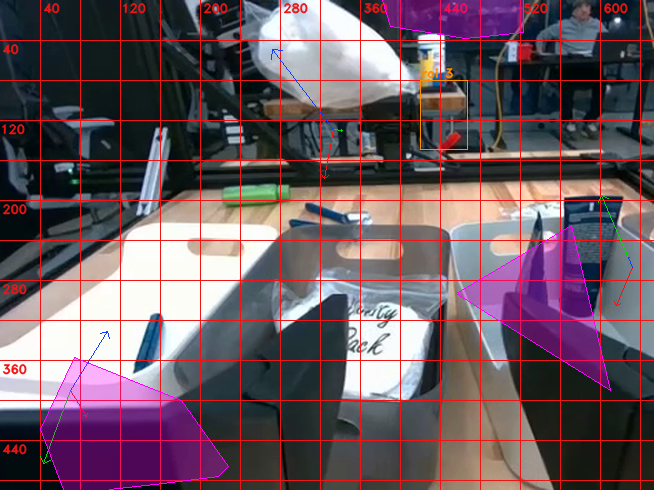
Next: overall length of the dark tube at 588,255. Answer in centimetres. 10.1 centimeters.
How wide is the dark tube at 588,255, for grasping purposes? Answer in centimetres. 3.5 centimeters.
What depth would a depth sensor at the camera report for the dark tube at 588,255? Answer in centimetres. 35.5 centimeters.
